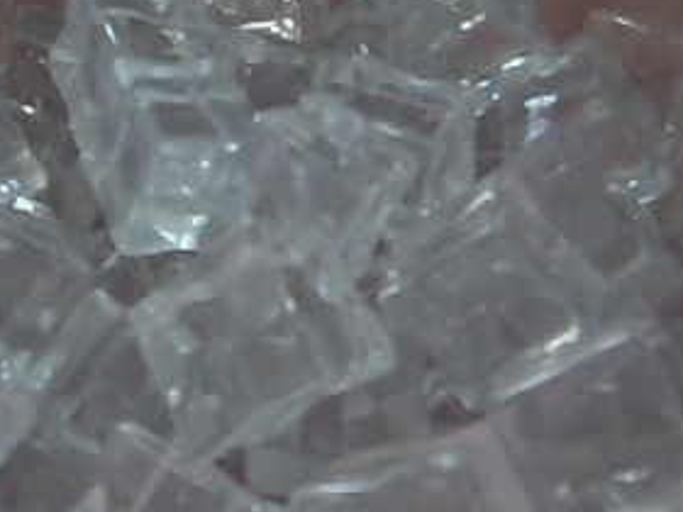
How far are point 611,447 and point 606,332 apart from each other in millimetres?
22

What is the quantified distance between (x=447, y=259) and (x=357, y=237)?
1.3 centimetres

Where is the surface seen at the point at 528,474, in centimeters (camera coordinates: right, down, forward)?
(2.2, 2.6, 14.0)

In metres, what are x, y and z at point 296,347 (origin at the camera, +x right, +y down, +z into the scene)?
(-0.006, 0.012, 0.154)

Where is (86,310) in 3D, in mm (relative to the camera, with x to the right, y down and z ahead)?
(-37, 8, 163)

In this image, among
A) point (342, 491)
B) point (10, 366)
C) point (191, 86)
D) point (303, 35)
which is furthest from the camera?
point (303, 35)

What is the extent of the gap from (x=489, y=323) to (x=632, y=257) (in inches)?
1.06

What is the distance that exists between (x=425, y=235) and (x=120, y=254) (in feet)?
0.154

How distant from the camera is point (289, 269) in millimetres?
160

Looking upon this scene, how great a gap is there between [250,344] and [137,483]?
0.025m

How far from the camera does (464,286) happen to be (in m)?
0.166

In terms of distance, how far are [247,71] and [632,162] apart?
0.219 ft

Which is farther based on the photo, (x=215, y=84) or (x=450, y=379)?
(x=215, y=84)

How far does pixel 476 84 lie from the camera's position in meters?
0.197

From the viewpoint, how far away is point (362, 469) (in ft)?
0.467

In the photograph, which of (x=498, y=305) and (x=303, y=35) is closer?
(x=498, y=305)

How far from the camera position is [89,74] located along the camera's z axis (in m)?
0.188

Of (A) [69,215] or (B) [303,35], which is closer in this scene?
(A) [69,215]

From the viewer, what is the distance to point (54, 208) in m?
0.183

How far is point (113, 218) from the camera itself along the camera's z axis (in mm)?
178

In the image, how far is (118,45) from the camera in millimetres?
182

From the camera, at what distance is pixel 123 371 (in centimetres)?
15.6

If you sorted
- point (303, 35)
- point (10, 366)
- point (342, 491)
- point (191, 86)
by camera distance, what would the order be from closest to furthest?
1. point (342, 491)
2. point (10, 366)
3. point (191, 86)
4. point (303, 35)
